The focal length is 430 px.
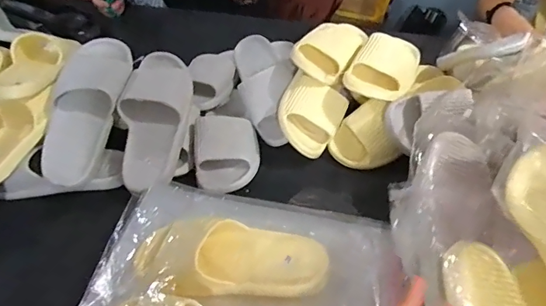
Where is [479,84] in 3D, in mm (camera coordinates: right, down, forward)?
(309, -103, 640)

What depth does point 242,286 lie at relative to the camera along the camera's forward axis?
1.728ft

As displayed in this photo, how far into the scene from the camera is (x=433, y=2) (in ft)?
4.716

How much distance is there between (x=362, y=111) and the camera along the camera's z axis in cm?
73.4

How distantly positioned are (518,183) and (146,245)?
439 millimetres

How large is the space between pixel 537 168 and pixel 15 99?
0.765 metres

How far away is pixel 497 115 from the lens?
25.37 inches

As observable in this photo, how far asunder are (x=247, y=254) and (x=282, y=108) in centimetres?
28.2

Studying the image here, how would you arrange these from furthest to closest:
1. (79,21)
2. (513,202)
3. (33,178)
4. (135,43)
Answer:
(79,21) > (135,43) > (33,178) > (513,202)

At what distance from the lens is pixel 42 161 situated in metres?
0.726

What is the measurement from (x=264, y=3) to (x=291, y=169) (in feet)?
3.636

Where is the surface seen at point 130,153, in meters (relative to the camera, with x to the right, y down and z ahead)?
(-0.237, 0.001, 0.718)

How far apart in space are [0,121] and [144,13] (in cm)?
59.7

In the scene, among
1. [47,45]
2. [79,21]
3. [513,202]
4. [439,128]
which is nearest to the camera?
[513,202]

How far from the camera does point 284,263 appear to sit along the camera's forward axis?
548 mm

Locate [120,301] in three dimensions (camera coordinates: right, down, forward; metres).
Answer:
(-0.186, 0.181, 0.520)

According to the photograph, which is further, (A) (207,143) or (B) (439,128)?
(A) (207,143)

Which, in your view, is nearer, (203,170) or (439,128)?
(439,128)

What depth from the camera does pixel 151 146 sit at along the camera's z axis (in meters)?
0.719

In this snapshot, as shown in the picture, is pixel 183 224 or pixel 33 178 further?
pixel 33 178

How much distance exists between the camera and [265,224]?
58.3cm

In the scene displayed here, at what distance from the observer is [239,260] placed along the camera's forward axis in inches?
21.93

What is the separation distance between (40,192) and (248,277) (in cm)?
42.7
